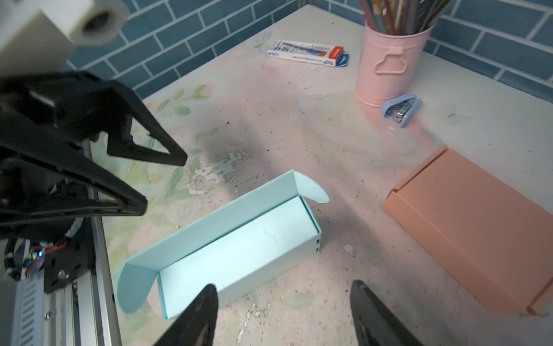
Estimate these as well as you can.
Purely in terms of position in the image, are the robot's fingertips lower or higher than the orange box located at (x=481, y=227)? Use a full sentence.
In the image, the robot's fingertips appear lower than the orange box located at (x=481, y=227).
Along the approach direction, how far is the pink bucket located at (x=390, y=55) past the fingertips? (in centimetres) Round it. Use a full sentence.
The pink bucket lies ahead of the gripper tips, along the gripper axis, by 27 cm.
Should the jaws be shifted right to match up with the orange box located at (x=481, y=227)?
yes
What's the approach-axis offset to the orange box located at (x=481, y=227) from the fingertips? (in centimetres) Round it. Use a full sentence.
The remaining forward travel before the fingers are even with the orange box located at (x=481, y=227) is 10 cm.
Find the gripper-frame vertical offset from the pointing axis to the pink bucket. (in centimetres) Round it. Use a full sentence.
The up/down move of the end effector in its own frame that lines it up with the pink bucket is 11 cm up.
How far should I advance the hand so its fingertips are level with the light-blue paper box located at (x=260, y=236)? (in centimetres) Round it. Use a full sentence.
The approach-axis offset between the TCP and the light-blue paper box located at (x=260, y=236) is 8 cm.
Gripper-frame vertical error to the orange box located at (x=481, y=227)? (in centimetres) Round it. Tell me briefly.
It's 5 cm down.
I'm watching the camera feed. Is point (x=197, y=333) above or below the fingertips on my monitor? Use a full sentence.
In the photo, point (x=197, y=333) is below the fingertips.
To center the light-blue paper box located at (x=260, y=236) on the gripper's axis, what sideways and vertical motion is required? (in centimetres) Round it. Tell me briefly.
It's 2 cm left and 4 cm down.
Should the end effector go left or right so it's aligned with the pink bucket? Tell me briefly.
The pink bucket is positioned to the gripper's right.
